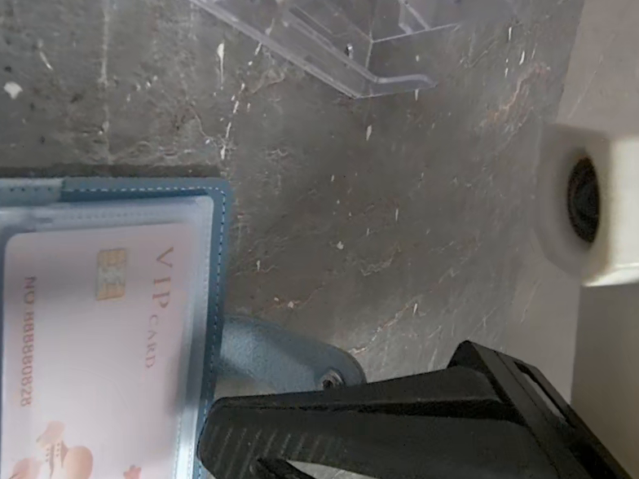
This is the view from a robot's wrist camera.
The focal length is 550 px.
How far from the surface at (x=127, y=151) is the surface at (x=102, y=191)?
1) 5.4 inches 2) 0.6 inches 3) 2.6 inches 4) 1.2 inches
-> 2) 0.6 inches
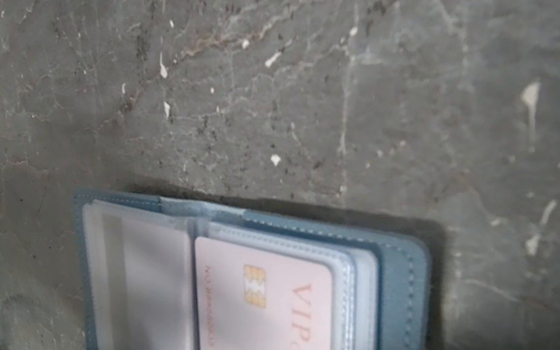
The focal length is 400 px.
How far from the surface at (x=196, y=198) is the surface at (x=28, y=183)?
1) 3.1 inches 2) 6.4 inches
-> 2) 6.4 inches
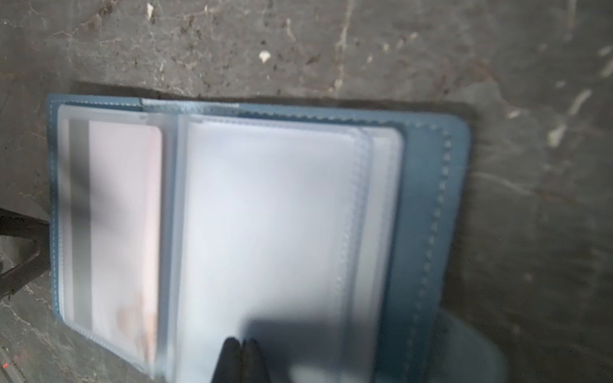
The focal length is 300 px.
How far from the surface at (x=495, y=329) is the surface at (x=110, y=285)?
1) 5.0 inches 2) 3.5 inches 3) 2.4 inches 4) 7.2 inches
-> 1) 5.0 inches
